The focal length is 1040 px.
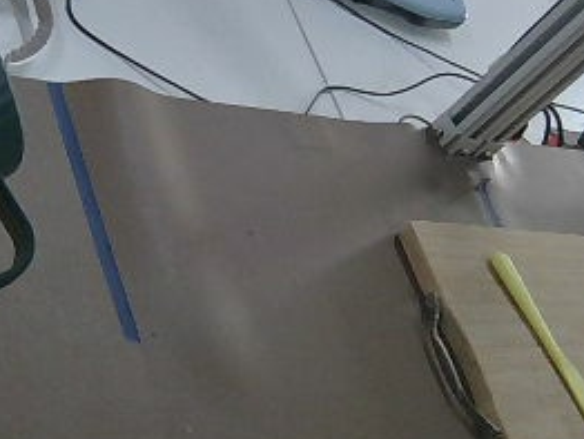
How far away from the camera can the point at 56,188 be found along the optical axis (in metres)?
0.628

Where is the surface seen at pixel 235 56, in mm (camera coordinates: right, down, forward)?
(-55, -157, 1002)

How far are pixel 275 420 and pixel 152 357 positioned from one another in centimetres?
8.6

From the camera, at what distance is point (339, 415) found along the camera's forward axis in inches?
25.90

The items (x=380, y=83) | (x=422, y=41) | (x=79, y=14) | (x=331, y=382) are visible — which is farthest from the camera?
(x=422, y=41)

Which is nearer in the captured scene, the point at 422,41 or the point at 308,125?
the point at 308,125

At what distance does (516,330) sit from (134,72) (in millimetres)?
388

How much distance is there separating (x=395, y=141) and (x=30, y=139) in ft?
1.141

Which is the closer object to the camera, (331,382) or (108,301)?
(108,301)

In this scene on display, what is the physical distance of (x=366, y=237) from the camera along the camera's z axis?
77.8 cm

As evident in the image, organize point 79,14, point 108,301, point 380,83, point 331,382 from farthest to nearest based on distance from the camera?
point 380,83 > point 79,14 > point 331,382 > point 108,301

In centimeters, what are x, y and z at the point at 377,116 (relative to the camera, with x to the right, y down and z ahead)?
(8.9, -10.7, 108.8)

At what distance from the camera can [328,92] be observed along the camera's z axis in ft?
3.480

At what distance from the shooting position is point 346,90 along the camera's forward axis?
3.552 ft

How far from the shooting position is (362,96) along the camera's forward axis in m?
1.091

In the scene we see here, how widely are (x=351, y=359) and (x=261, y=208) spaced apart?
123 mm

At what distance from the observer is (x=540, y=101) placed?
0.871 m

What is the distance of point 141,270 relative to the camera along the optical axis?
2.065 ft

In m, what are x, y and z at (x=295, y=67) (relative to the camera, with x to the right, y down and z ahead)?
(0.003, -0.154, 1.053)

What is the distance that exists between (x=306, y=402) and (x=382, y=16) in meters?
0.672

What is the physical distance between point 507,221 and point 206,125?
30.3cm

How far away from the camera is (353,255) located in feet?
2.485

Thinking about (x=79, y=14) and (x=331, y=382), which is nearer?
(x=331, y=382)
